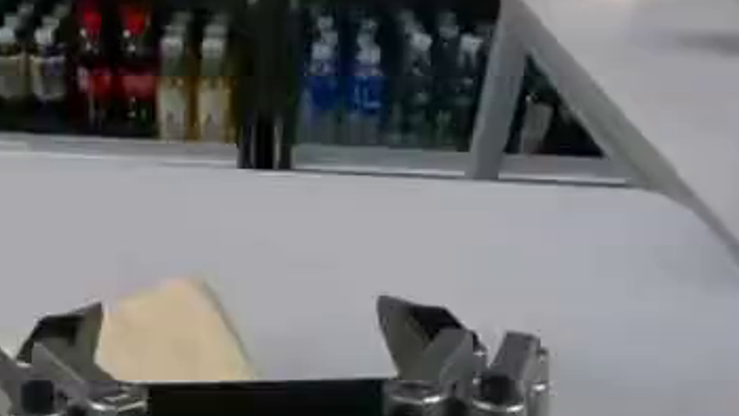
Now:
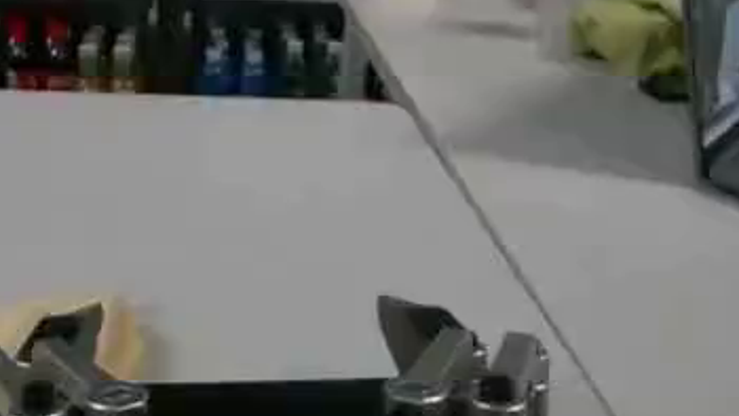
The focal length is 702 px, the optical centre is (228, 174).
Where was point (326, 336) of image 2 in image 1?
out of view
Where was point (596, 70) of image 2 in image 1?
out of view
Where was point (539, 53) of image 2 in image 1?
out of view
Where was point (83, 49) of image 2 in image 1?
[166, 43]
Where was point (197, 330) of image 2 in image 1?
out of view
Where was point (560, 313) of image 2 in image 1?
out of view
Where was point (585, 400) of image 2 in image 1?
out of view
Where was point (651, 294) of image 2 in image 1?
out of view
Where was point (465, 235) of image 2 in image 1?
out of view
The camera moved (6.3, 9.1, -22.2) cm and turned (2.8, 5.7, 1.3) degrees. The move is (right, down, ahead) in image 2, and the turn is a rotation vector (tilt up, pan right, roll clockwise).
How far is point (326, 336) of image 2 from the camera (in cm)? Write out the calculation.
In image 1: out of view, so can't triangulate
Depth ≈ 37.7 cm
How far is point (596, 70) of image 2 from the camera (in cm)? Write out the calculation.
In image 1: out of view, so can't triangulate
Depth ≈ 80.7 cm
